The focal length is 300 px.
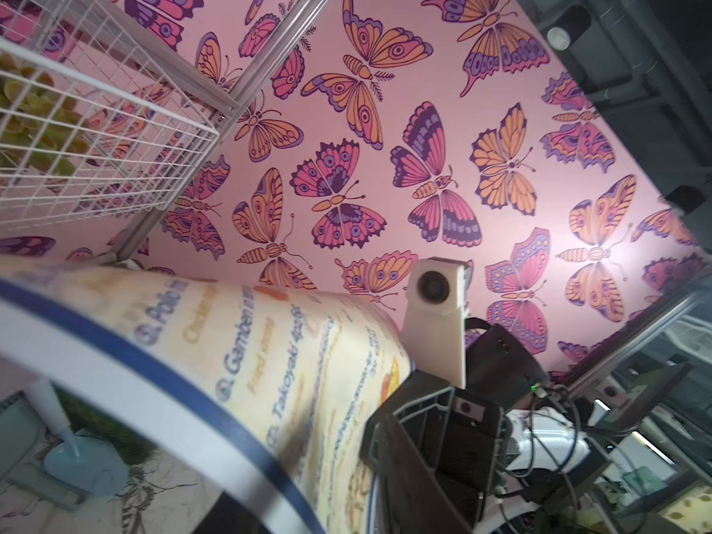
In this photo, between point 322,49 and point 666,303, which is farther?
point 666,303

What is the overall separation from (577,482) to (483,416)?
371 millimetres

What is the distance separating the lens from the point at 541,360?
0.81 metres

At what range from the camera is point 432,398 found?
0.19m

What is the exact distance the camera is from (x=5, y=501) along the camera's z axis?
282 millimetres

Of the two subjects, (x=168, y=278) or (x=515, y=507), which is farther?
(x=515, y=507)

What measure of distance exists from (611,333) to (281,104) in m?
0.95

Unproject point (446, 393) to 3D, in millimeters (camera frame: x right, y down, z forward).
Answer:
(56, 74, 194)

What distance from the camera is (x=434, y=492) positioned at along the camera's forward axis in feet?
0.22

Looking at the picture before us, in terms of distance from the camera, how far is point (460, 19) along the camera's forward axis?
0.62 metres

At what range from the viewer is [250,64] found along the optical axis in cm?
57.3

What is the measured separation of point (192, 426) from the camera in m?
0.05

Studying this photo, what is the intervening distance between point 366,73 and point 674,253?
2.691ft

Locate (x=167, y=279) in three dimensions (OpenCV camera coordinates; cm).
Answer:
(-4.3, 0.3, 6.5)

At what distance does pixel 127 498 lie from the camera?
364 mm

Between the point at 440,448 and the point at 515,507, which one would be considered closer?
the point at 440,448

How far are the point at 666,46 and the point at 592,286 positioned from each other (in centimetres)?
214.4
